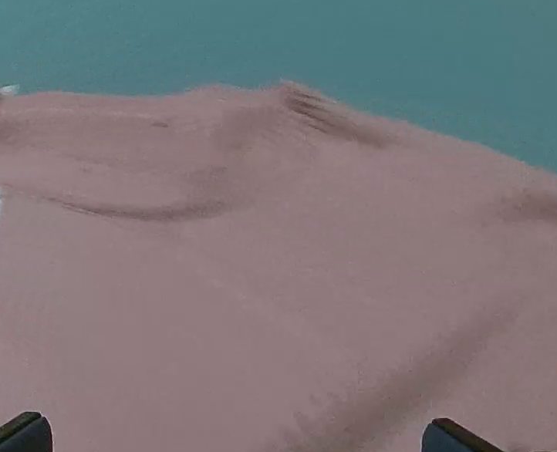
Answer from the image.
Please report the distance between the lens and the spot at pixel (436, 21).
39 centimeters
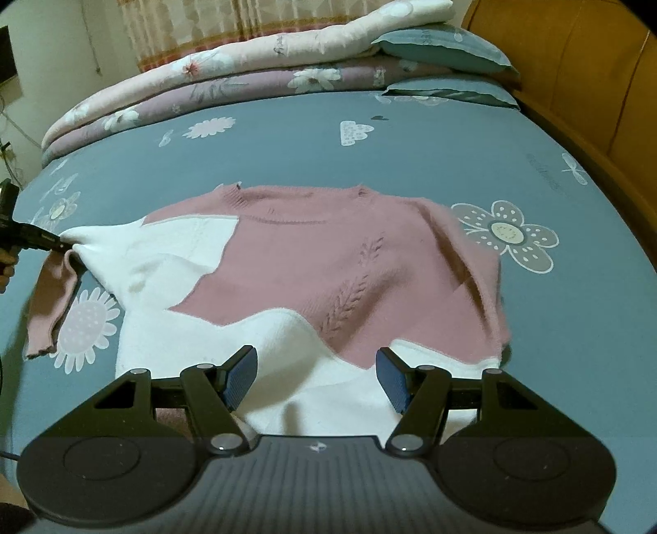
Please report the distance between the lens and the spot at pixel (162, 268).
34 centimeters
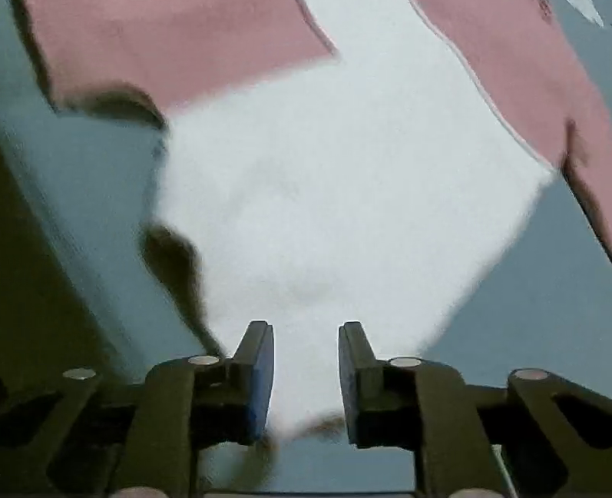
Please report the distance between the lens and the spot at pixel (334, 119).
28 centimeters
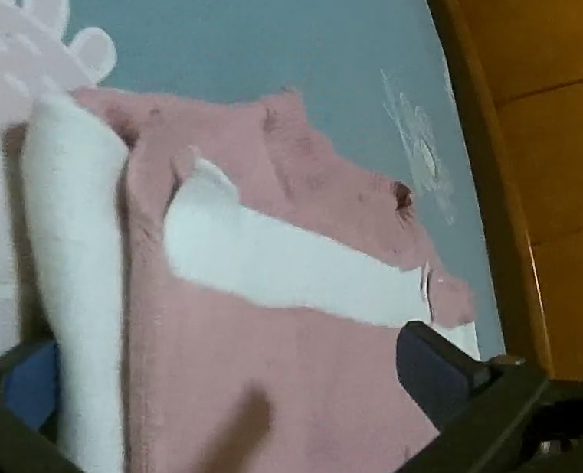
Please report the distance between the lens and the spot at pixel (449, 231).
60 centimeters
